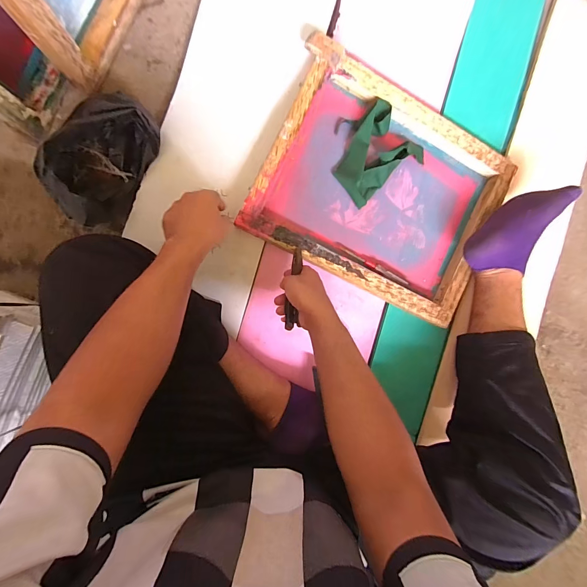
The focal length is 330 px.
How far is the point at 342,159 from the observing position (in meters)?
0.64

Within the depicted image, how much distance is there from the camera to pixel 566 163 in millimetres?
775

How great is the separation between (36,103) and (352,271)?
1.933 ft

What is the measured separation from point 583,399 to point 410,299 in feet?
1.60

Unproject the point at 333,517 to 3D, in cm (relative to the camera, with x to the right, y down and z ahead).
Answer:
(4.4, 24.2, 35.3)

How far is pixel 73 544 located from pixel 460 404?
0.61 meters

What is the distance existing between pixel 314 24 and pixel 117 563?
2.751 ft

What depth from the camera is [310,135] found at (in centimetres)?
62.9

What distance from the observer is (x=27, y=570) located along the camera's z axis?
21.2cm

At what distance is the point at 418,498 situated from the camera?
0.35 meters

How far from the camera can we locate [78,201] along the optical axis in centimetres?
48.0

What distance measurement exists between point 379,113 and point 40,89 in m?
0.57

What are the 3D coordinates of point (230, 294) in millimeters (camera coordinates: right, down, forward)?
(-117, 1, 611)

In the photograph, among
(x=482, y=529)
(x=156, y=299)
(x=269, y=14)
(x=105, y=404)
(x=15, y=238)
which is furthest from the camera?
(x=269, y=14)

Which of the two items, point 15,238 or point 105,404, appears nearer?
point 105,404

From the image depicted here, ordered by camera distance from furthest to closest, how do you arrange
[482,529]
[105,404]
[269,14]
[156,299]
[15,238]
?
1. [269,14]
2. [15,238]
3. [482,529]
4. [156,299]
5. [105,404]

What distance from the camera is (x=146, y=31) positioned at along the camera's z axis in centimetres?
57.6

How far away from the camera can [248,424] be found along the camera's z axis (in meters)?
0.56

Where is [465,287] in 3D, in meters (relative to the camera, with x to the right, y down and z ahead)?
(0.349, -0.012, 0.662)

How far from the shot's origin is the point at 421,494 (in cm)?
34.9

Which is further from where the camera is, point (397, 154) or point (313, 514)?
point (397, 154)

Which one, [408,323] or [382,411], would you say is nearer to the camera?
[382,411]

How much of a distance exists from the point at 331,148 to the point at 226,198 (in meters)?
0.23
